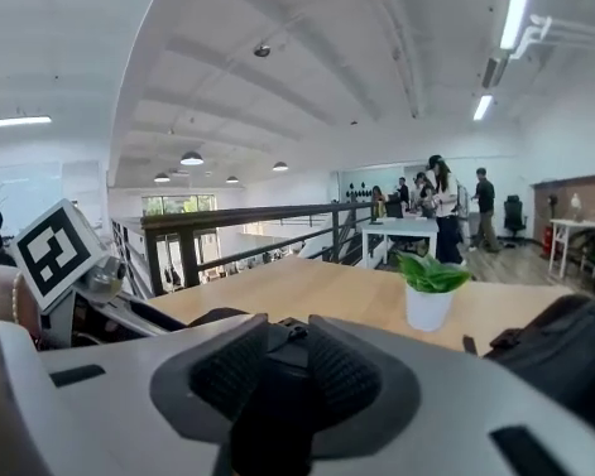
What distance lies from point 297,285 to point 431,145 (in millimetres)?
5965

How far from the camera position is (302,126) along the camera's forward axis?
574.8cm

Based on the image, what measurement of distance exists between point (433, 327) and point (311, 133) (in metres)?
6.951

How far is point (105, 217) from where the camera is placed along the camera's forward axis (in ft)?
10.676

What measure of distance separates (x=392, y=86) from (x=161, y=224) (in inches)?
200.69

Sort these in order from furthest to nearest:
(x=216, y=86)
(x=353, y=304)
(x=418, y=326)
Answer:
(x=216, y=86)
(x=353, y=304)
(x=418, y=326)

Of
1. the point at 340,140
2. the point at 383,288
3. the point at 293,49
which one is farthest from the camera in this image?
the point at 340,140

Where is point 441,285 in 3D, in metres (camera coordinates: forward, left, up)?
(0.311, -0.268, -0.092)

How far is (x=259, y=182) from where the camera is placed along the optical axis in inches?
254.14

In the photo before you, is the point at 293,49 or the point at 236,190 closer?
the point at 293,49

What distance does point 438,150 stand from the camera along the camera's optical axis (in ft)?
14.149

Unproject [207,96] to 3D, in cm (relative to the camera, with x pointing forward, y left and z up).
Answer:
(343.2, 202.3, 323.5)

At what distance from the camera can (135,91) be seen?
1047mm

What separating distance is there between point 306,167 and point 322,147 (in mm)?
900

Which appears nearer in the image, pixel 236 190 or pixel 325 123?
pixel 325 123

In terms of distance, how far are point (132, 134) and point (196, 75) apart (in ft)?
9.051

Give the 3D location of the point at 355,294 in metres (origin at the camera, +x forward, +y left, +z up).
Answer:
(0.551, -0.173, -0.169)

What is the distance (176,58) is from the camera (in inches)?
82.08

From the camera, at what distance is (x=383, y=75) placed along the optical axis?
2.989m

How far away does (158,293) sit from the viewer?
0.638 m

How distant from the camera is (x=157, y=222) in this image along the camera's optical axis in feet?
1.920

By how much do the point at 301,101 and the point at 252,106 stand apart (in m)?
1.289

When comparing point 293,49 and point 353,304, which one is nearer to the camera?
point 353,304
